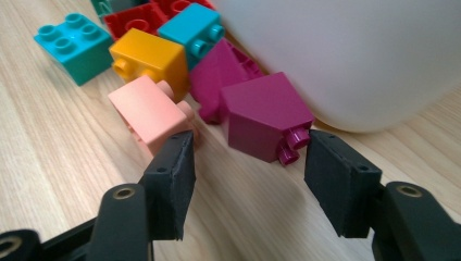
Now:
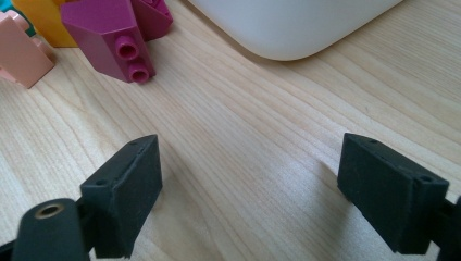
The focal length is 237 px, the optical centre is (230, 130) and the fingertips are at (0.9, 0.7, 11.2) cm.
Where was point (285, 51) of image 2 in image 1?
[358, 126]
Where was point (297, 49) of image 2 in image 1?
[370, 124]
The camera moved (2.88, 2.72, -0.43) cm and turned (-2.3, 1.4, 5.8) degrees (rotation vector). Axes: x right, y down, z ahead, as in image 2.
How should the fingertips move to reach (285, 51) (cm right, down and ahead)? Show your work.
Same point in image 1: (358, 126)
Lens distortion: small
Without the rotation = (358, 126) rotated by (2.3, -1.4, -5.8) degrees = (349, 104)
Shift in x = 349 - 285 = 64 px
Pixels from centre = 349 - 230 = 119 px
Depth = (focal length * move right - pixels from centre * move ahead) / shift = (237 * 2.88 - 119 * (-0.43)) / 64 = (682.56 - (-51.17)) / 64 = 733.73 / 64 = 11.5 cm
Right of the camera = (x - centre x) * depth / focal length = (285 - 230) * 11.5 / 237 = 2.7 cm
Down from the camera = (y - centre y) * depth / focal length = (51 - 130) * 11.5 / 237 = -3.8 cm
From the fingertips = (right, down, depth) - fingertips = (2.7, -3.8, 11.5) - (0.9, 0.7, 11.2) = (1.8, -4.5, 0.3) cm
Between the fingers? no
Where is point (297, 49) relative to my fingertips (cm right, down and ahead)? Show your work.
Same point in image 1: (370, 124)
Lens distortion: small
Without the rotation = (370, 124) rotated by (2.3, -1.4, -5.8) degrees = (361, 101)
Shift in x = 361 - 297 = 64 px
Pixels from centre = 361 - 230 = 131 px
Depth = (focal length * move right - pixels from centre * move ahead) / shift = (237 * 2.88 - 131 * (-0.43)) / 64 = (682.56 - (-56.33)) / 64 = 738.89 / 64 = 11.5 cm
Right of the camera = (x - centre x) * depth / focal length = (297 - 230) * 11.5 / 237 = 3.3 cm
Down from the camera = (y - centre y) * depth / focal length = (49 - 130) * 11.5 / 237 = -3.9 cm
From the fingertips = (right, down, depth) - fingertips = (3.3, -3.9, 11.5) - (0.9, 0.7, 11.2) = (2.4, -4.6, 0.3) cm
Between the fingers? no
